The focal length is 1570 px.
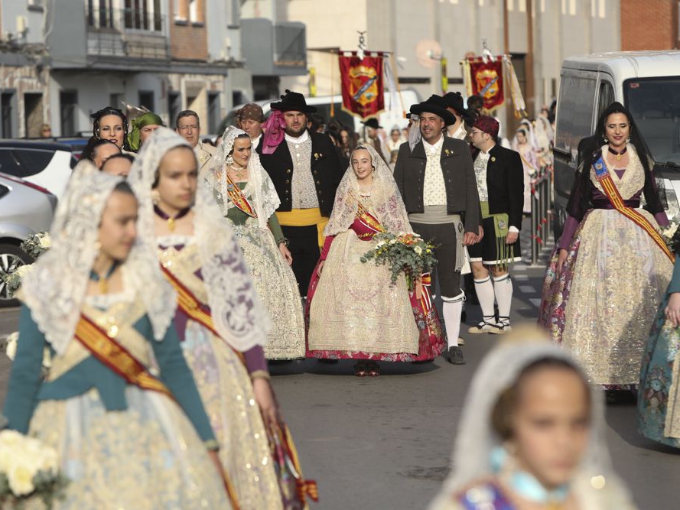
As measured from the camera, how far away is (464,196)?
11.8 m

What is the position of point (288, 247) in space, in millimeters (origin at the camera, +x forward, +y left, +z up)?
(12047, 392, 59)

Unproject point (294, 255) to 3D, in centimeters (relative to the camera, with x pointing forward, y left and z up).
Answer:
(1201, 34, -1)

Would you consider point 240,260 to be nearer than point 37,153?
Yes

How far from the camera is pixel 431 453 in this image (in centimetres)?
855

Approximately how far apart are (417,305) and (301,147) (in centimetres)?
157

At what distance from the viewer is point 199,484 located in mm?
4805

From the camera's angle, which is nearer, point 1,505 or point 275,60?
point 1,505

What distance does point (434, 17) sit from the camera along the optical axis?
2206 inches

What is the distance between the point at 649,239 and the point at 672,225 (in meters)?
0.68

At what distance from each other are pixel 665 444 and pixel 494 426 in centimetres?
542

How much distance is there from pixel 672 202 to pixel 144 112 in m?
4.75

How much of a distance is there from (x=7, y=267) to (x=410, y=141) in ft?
20.6

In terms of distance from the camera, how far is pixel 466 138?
1395 centimetres

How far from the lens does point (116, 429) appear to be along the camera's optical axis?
4.78m

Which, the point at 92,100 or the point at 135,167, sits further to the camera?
the point at 92,100

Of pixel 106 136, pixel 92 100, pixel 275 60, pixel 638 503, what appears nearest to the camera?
pixel 638 503

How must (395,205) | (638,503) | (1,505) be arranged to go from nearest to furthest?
1. (1,505)
2. (638,503)
3. (395,205)

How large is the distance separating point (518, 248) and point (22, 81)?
24.5 m

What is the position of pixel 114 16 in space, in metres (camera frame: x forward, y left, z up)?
(41.76, 5.98, 6.33)

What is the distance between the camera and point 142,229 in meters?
5.55

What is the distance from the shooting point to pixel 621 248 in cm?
993

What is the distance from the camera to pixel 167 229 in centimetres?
567
